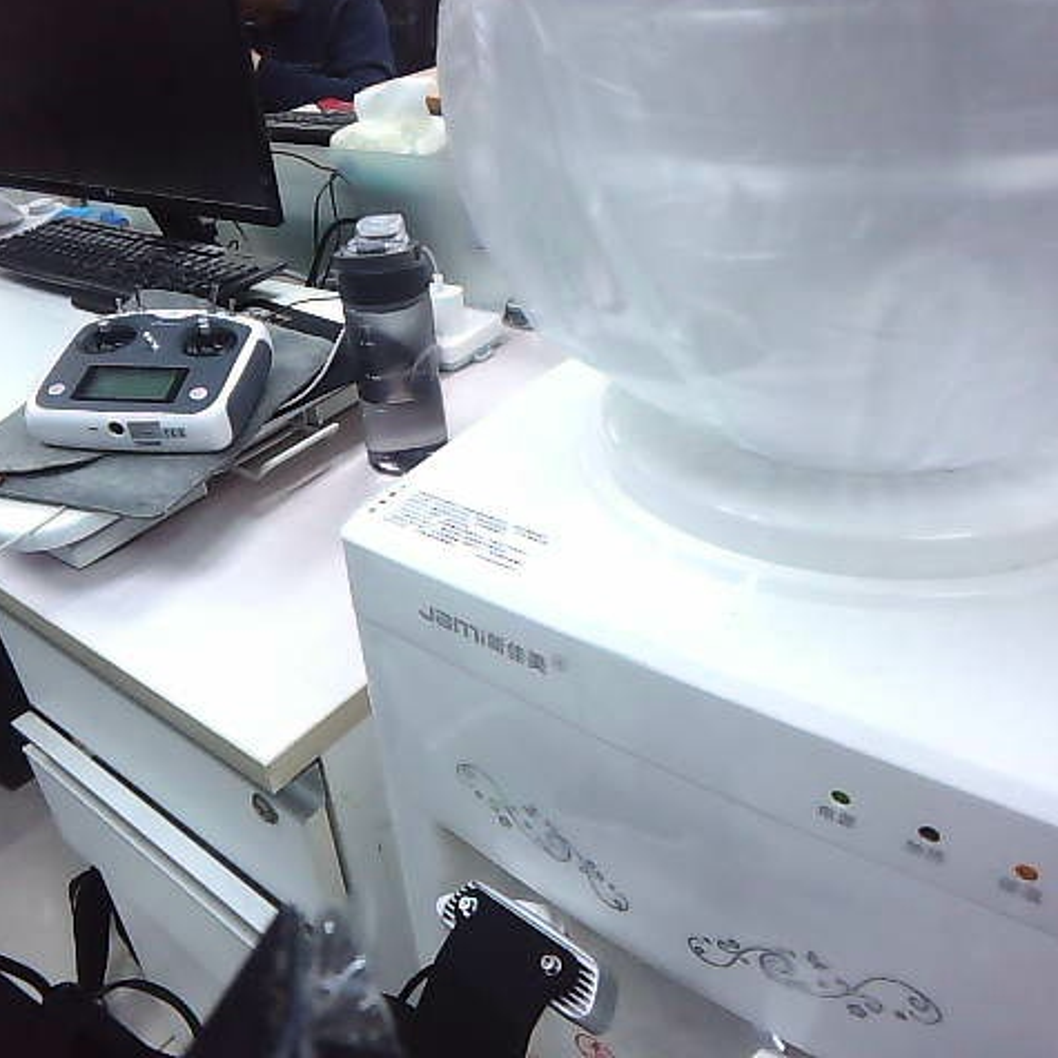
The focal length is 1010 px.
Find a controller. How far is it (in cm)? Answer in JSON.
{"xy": [152, 384], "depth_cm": 78.7}
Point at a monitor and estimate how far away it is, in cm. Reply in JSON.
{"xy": [116, 90], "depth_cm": 105.9}
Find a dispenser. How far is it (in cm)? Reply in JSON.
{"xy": [673, 658], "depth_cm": 31.8}
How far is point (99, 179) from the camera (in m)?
1.156
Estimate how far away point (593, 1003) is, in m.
0.363
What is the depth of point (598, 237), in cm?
29.6
